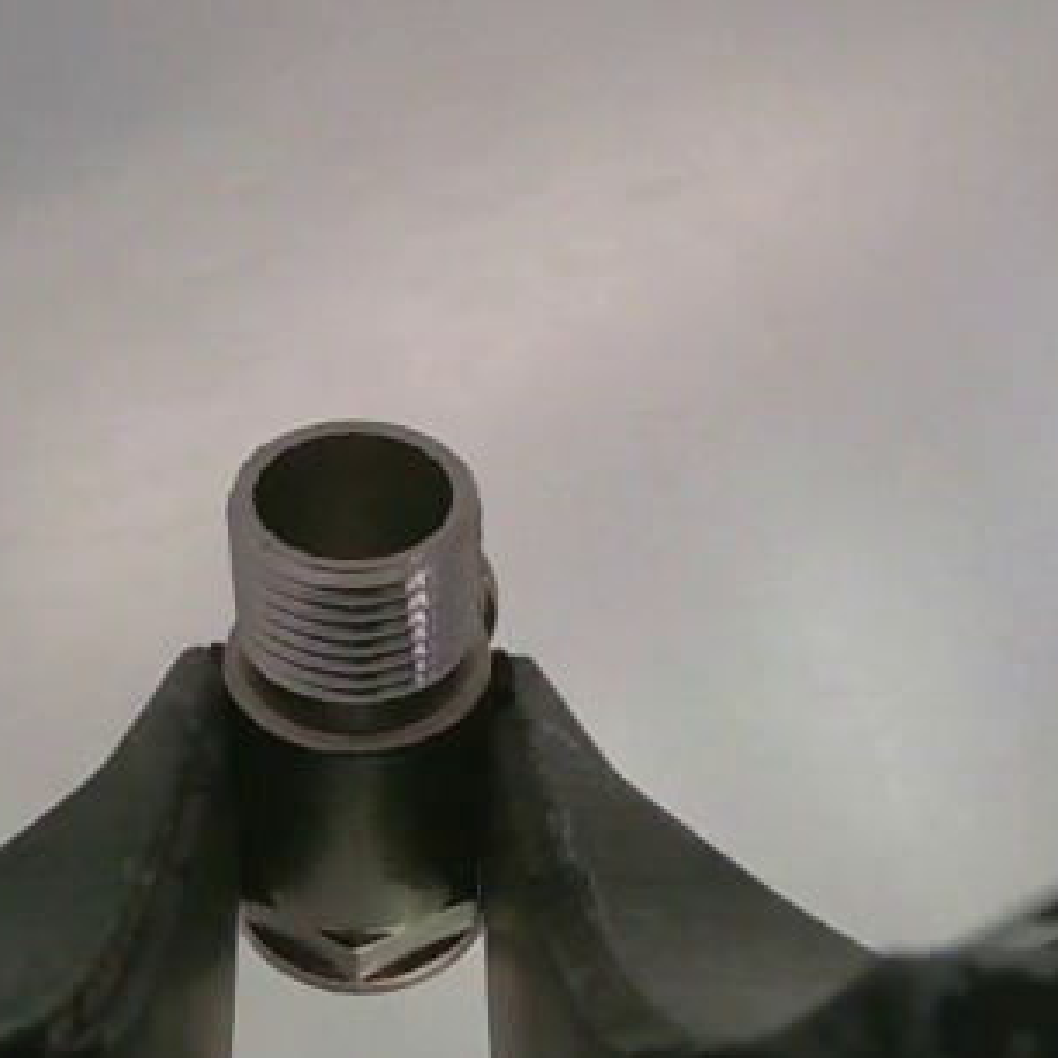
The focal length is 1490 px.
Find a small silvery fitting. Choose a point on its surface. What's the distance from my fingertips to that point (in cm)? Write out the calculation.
Where the fingertips would meet: at (369, 681), depth ≈ 14.9 cm
Small silvery fitting: at (350, 513), depth ≈ 12.4 cm
Ahead = object depth - fingertip depth = 12.4 - 14.9 = -2.5 cm
Right of the fingertips ≈ -0.1 cm
Down from the fingertips ≈ -1.7 cm
Total distance = sqrt(ahead^2 + right^2 + down^2) = sqrt((-2.5)^2 + (-0.1)^2 + (-1.7)^2) = 3.0 cm
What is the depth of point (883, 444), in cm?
25.6
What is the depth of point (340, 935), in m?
0.131
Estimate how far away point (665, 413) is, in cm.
24.0
